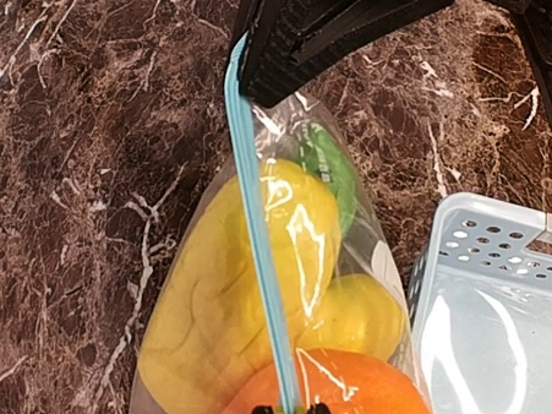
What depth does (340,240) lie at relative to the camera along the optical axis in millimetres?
129

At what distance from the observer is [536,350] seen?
9.47 inches

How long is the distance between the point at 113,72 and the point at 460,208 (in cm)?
32.3

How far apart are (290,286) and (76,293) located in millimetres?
229

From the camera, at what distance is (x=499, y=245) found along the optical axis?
22.1cm

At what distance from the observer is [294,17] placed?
0.344ft

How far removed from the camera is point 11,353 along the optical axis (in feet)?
0.881

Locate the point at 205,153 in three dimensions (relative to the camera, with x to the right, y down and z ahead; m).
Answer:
(-0.055, -0.041, 0.321)

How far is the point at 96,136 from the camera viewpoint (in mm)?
336

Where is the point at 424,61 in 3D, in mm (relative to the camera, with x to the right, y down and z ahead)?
(131, -129, 342)

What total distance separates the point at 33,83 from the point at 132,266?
0.777 feet

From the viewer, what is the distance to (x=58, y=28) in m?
0.400

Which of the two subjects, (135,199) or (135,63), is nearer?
(135,199)

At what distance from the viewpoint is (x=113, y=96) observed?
352 millimetres

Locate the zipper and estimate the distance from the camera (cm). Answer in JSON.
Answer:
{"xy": [256, 222], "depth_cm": 10.5}

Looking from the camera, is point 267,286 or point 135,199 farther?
point 135,199

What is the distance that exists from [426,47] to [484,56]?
57 mm

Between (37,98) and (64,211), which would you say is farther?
(37,98)
